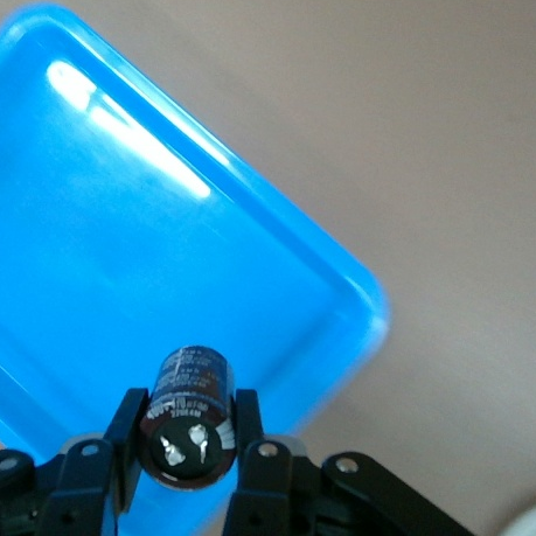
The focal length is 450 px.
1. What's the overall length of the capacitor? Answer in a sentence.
The longest side of the capacitor is approximately 4.8 cm.
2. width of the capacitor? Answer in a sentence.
The capacitor has a width of 2.6 cm.
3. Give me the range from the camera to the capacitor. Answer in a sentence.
The range from the camera to the capacitor is 13.1 cm.
